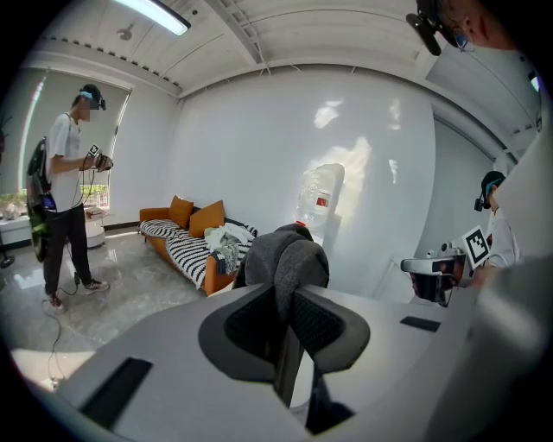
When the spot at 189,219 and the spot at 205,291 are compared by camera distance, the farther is the spot at 189,219.
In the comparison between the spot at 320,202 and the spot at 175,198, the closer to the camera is the spot at 320,202.
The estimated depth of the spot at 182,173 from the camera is 69 in.
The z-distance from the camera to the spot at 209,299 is 3 in.
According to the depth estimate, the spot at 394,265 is 36 in from the camera.
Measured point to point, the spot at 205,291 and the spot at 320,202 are 45 in apart.
